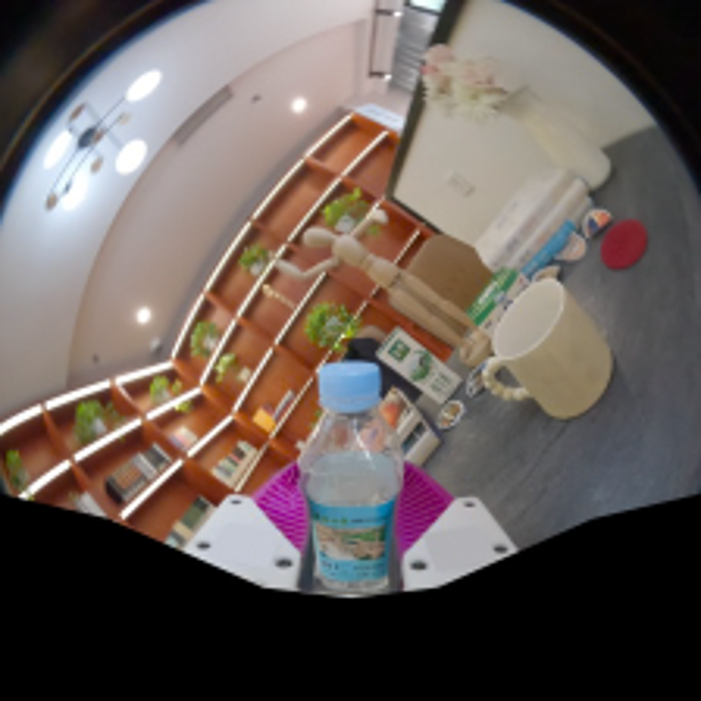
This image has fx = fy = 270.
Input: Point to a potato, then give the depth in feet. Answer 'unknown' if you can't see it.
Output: unknown
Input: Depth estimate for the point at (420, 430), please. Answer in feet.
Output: 1.2
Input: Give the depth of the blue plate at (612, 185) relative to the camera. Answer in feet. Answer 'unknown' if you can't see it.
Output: unknown
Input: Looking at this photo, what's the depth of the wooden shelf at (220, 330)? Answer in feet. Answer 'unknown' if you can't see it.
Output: 7.9
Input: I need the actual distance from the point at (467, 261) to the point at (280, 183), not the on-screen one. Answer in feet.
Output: 6.7
